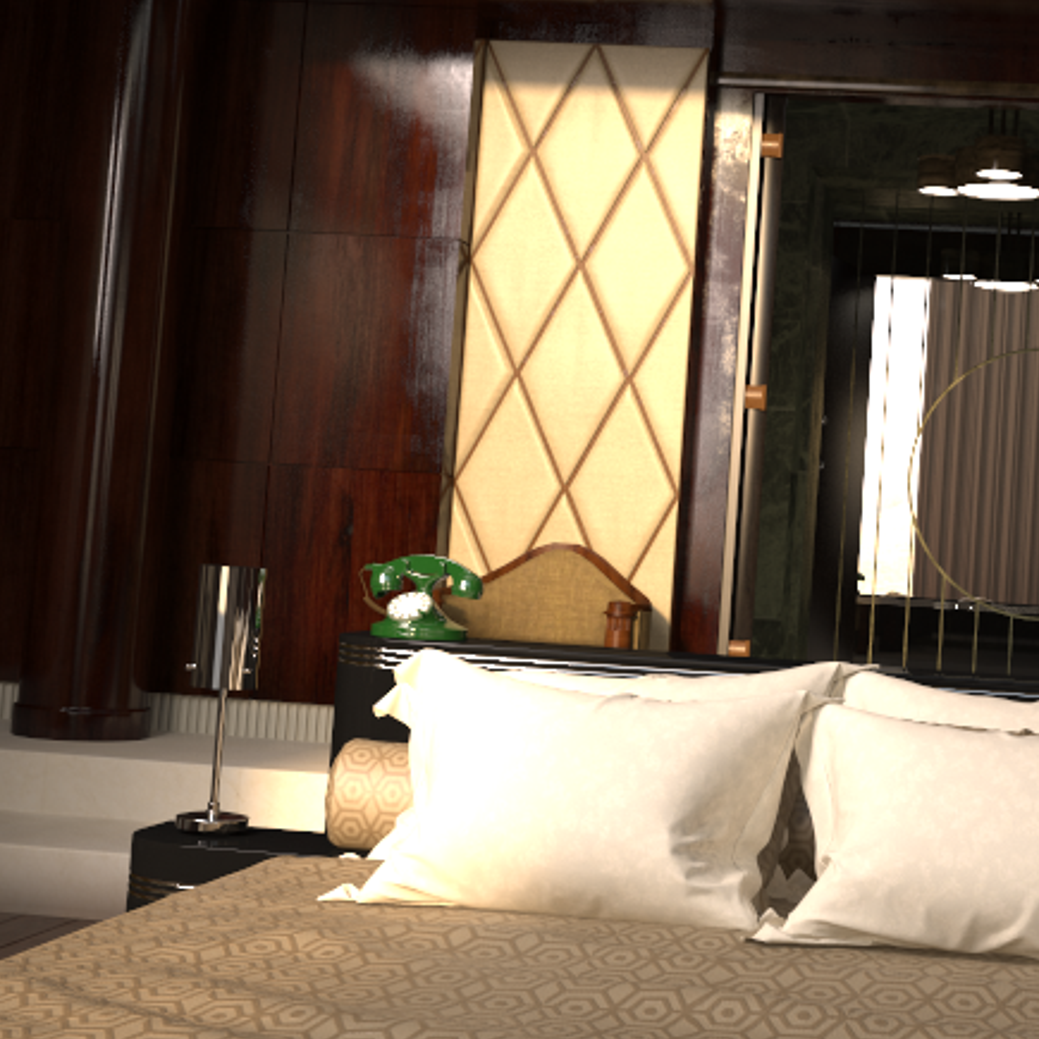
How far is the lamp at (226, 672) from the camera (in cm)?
314.7
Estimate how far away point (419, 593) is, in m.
3.315
